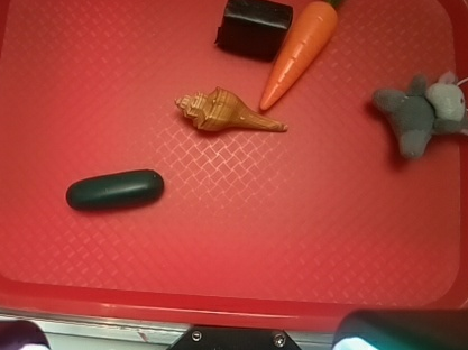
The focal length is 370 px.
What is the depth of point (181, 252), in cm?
29.0
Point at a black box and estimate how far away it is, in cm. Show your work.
Pixel: (251, 25)
Edge pixels: (223, 19), (285, 35)
Apparent span = sqrt((285 - 223)^2 + (35 - 19)^2) = 64 px
Physical span ≈ 4.7 cm
Distance from the camera = focal length * physical span / apparent span = 370 * 4.7 / 64 = 27.2 cm
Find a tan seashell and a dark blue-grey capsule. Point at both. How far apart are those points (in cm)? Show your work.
Tan seashell: pixel (226, 112), depth ≈ 28.2 cm
Dark blue-grey capsule: pixel (115, 190), depth ≈ 28.1 cm
Gap across the image ≈ 10.3 cm
Depth gap = 28.2 - 28.1 = 0.1 cm
Straight-line distance = sqrt(gap across the image^2 + depth gap^2) = sqrt(10.3^2 + 0.1^2) = 10.3 cm
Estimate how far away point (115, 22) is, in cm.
30.9
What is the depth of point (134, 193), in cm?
28.1
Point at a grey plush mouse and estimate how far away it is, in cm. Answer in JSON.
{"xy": [424, 112], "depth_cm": 26.7}
